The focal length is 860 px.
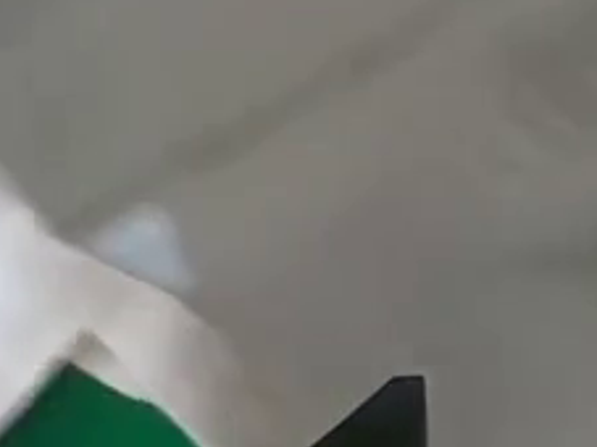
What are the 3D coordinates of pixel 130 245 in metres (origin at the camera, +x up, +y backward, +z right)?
(-0.005, -0.184, -0.033)

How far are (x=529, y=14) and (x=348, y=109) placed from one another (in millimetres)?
42

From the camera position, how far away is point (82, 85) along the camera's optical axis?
0.18 meters

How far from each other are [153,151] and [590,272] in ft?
0.32

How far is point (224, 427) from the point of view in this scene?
0.19 meters

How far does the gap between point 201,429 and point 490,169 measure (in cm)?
8.5

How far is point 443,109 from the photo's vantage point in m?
0.18

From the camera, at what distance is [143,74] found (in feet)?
0.58

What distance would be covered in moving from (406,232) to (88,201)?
65 mm

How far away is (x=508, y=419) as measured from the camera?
19.8cm

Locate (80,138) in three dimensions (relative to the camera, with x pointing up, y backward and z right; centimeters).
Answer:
(1.7, -17.9, -4.2)

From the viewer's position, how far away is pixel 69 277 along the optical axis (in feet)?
0.61

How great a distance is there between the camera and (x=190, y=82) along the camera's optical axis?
0.18 metres

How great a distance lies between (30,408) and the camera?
20.0 centimetres

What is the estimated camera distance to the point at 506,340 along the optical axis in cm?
19.3

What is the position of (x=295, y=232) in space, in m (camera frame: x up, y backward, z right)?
(-0.002, -0.184, 0.000)

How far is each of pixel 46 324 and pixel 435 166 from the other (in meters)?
0.09

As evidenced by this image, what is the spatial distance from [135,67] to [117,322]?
0.05m
